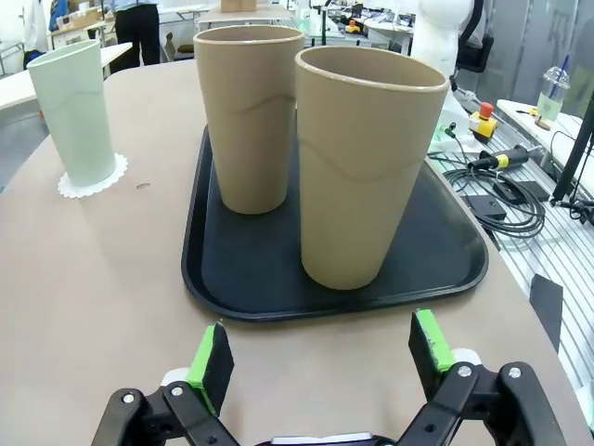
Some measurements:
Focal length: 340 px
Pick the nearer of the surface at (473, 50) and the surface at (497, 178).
surface at (497, 178)

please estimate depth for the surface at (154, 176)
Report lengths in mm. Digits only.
358

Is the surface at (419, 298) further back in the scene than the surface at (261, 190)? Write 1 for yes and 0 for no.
0

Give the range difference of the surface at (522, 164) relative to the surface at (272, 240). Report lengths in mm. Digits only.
451

